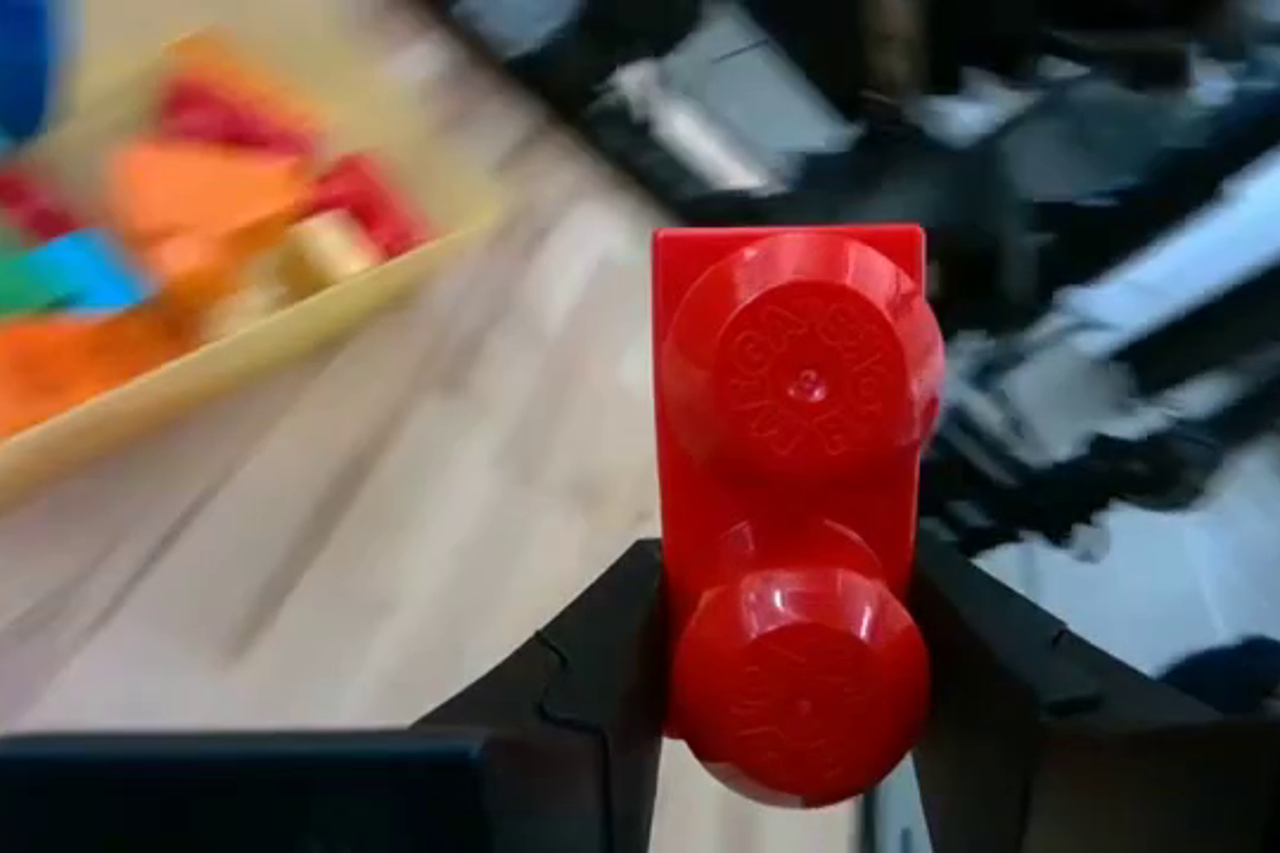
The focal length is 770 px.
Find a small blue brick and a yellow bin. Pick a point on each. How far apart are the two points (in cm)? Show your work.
Small blue brick: pixel (79, 257), depth ≈ 26.9 cm
Yellow bin: pixel (295, 34), depth ≈ 37.7 cm
Gap in the image plane ≈ 13.7 cm
Depth gap = 37.7 − 26.9 = 10.8 cm
Total distance = √(gap in the image plane² + depth gap²) = √(13.7² + 10.8²) = 17.4 cm
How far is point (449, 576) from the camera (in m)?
0.341
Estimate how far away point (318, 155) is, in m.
0.383
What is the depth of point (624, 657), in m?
0.071
